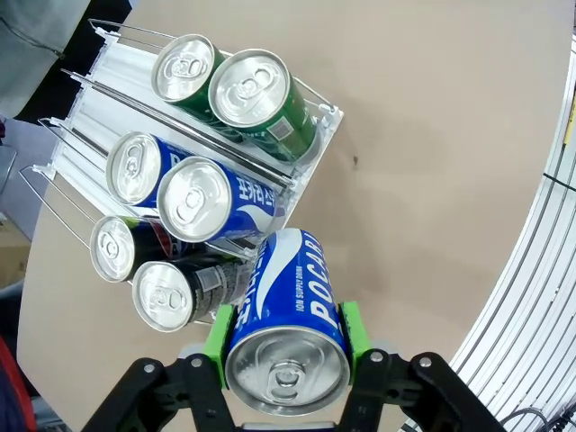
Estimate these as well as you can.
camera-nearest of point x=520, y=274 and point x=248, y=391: point x=248, y=391
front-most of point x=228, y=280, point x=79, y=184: point x=228, y=280
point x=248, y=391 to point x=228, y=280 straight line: 6 inches
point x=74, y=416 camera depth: 16 inches
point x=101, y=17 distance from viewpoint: 18 inches
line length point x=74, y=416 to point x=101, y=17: 29 inches
